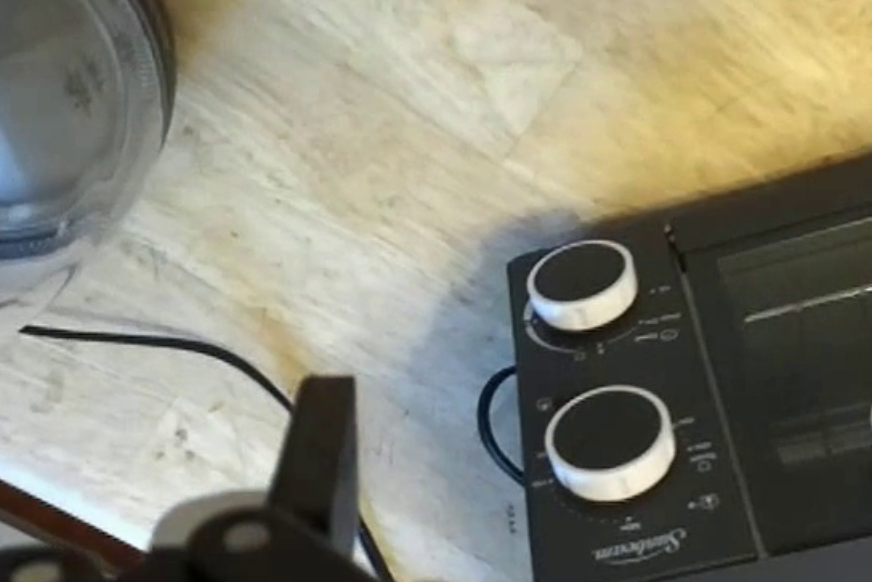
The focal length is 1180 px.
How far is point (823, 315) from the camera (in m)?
0.432
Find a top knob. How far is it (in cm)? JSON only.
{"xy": [609, 444], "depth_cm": 40.9}
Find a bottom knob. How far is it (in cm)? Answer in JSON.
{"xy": [584, 282], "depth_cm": 47.6}
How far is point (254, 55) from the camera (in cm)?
49.5
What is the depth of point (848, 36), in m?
0.485
